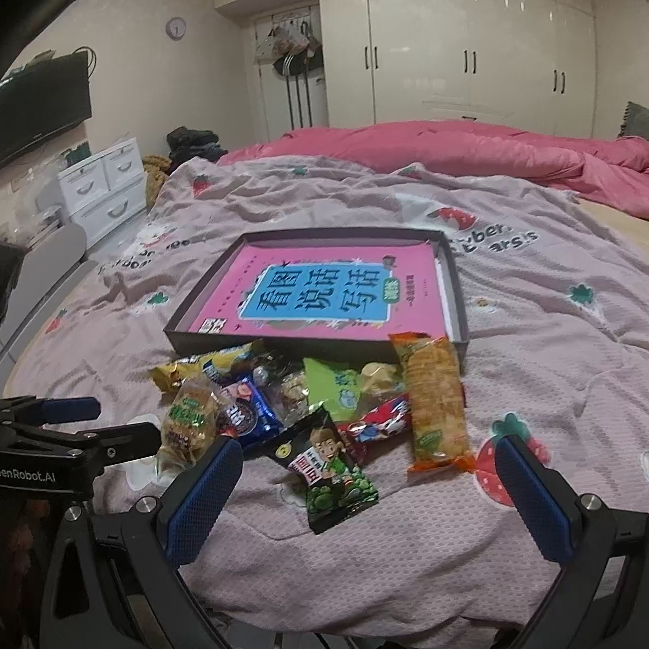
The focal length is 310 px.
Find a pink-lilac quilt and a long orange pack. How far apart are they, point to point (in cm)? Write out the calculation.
Pink-lilac quilt: pixel (574, 350), depth ≈ 25.6 cm
Long orange pack: pixel (435, 405), depth ≈ 19.4 cm
Difference across the image ≈ 16.4 cm
Depth difference = 25.6 − 19.4 = 6.2 cm
Distance = √(difference across the image² + depth difference²) = √(16.4² + 6.2²) = 17.5 cm
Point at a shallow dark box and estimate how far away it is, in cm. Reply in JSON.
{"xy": [195, 340], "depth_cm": 26.8}
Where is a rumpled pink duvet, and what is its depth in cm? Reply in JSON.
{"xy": [475, 145], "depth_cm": 68.3}
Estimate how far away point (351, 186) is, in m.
0.599
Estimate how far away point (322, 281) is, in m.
0.365
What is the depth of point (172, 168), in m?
1.347
